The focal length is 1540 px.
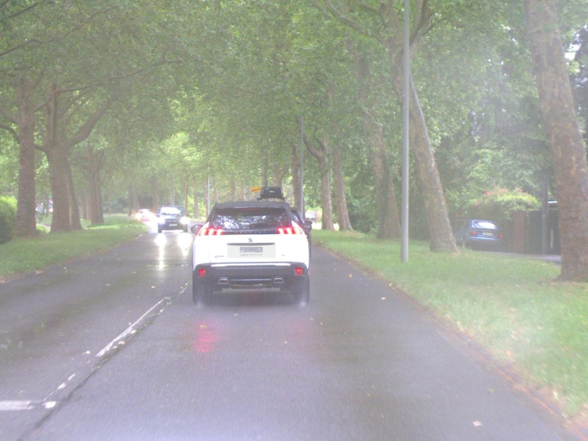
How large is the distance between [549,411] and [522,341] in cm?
428

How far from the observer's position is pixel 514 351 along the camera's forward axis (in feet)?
48.4

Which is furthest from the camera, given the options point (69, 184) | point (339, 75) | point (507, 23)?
point (69, 184)

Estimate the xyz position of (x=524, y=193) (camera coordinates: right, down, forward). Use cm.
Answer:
(988, -115, 6580)

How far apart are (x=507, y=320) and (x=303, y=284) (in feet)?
17.9

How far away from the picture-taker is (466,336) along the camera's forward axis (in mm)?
17210

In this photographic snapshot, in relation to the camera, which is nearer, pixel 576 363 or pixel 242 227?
pixel 576 363

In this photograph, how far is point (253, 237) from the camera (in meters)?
22.0

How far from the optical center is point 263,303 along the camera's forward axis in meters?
22.0

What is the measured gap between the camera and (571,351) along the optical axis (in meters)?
13.4

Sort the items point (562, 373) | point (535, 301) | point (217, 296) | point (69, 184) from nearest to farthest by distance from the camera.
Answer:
point (562, 373) → point (535, 301) → point (217, 296) → point (69, 184)

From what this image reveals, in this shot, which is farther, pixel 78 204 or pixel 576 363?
pixel 78 204

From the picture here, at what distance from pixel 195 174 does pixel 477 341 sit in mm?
6788

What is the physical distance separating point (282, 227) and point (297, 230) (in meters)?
0.22

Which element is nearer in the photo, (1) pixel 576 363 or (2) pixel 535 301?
(1) pixel 576 363

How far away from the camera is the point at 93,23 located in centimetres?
4791

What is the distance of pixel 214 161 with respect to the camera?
22.1 meters

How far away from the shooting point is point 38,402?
11.5m

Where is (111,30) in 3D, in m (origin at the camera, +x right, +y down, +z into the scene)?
(-5.75, -5.92, 48.43)

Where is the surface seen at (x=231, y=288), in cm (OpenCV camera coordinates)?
(-90, 97, 2217)

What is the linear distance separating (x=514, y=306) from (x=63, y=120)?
198 ft

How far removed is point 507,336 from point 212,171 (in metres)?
7.29

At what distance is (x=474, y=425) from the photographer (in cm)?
1063
